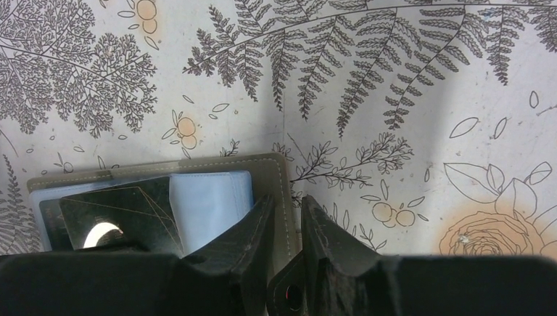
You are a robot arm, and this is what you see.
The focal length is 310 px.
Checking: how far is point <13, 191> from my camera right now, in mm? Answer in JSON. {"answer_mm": 207}
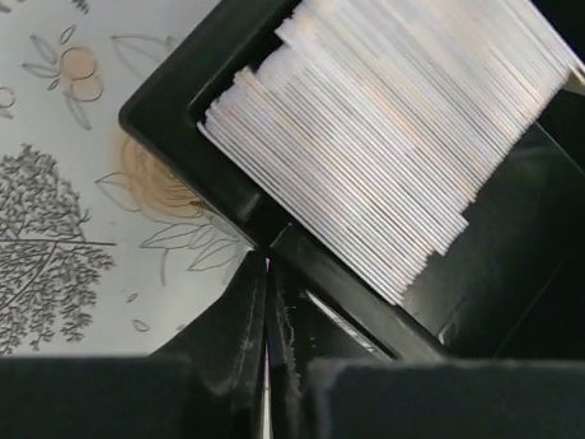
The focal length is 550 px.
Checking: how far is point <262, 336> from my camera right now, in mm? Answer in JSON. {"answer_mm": 91}
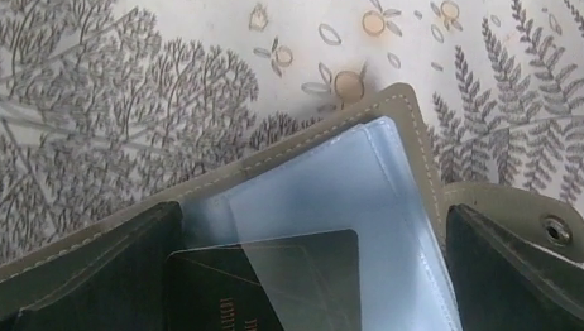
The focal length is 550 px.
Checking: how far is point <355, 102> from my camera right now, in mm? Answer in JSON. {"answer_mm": 178}
